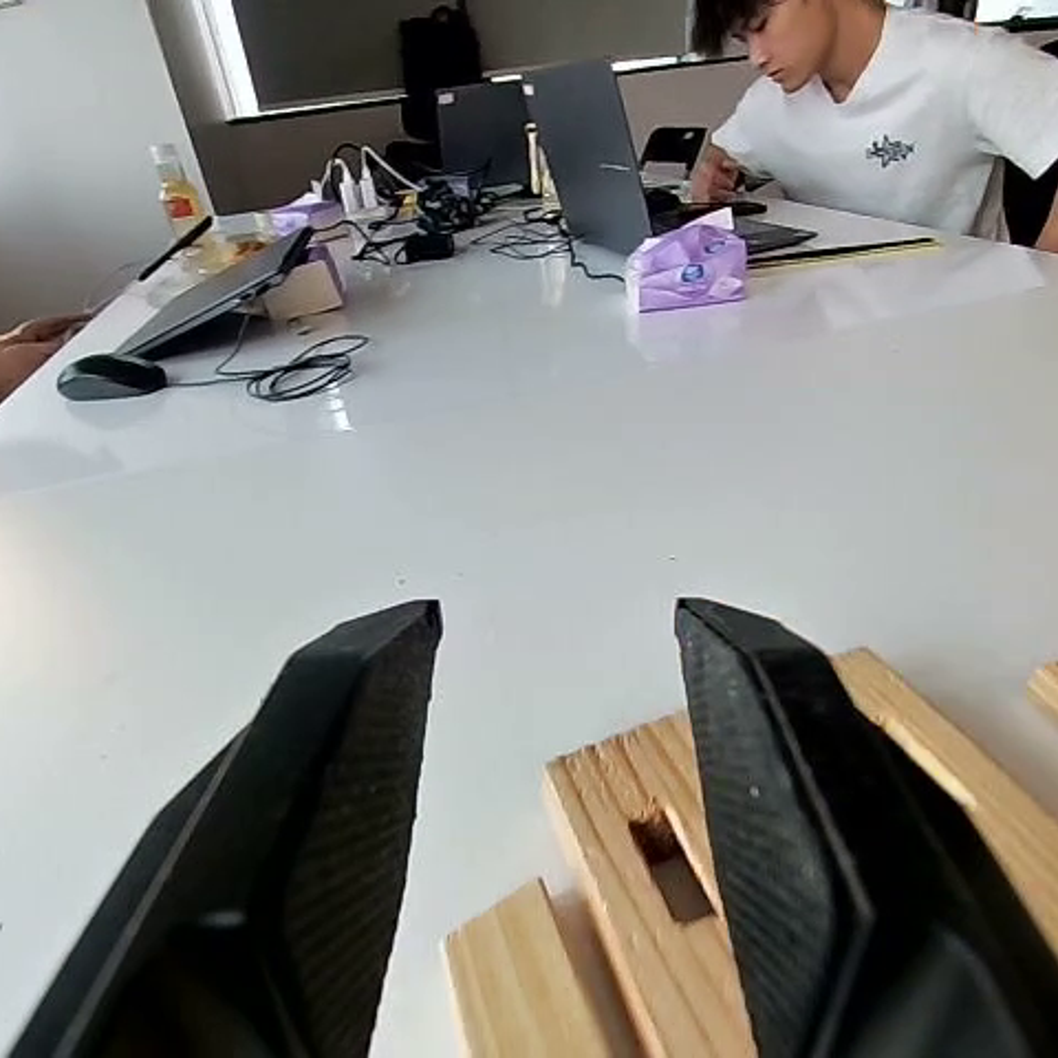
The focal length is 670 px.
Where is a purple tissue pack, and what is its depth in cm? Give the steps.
Location: (688, 265)
Edge pixels: (626, 273), (746, 253)
Size in pixels = √((746 - 626)² + (273 - 253)²) = 122 px
Physical size ≈ 12.5 cm
Distance from the camera = focal length × physical size / size in pixels = 670 × 12.5 / 122 = 68.6 cm
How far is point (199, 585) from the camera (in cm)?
38.6
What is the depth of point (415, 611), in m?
0.09
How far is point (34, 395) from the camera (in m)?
0.71
